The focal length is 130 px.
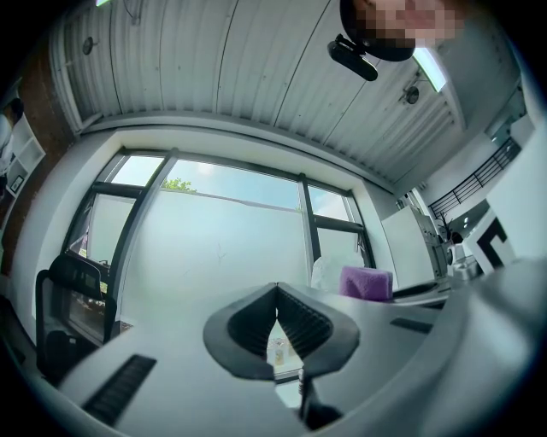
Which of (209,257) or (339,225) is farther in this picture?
(339,225)

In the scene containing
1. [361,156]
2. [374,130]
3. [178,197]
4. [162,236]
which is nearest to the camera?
[162,236]

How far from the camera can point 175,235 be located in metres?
0.94

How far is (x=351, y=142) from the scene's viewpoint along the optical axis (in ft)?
4.83

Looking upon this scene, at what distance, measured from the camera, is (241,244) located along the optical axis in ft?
3.55

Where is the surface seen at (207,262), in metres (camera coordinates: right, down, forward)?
(-0.528, 0.349, 0.930)

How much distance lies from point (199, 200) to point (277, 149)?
1.00 meters

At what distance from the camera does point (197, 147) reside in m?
1.29

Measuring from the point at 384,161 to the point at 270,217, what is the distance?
2.13 m

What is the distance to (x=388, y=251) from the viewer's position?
3.808 ft

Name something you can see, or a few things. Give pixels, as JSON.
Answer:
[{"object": "cloth", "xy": [365, 282]}]

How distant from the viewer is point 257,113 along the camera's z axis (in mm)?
1249

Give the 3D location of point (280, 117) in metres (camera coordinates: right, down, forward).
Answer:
(0.084, -1.196, 1.281)

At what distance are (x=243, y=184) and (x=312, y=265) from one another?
43.27 inches

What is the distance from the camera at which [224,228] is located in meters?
1.10

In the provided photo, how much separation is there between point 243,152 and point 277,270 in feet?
4.38

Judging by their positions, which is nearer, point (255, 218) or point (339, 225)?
point (255, 218)

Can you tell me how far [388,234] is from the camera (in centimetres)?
120.6
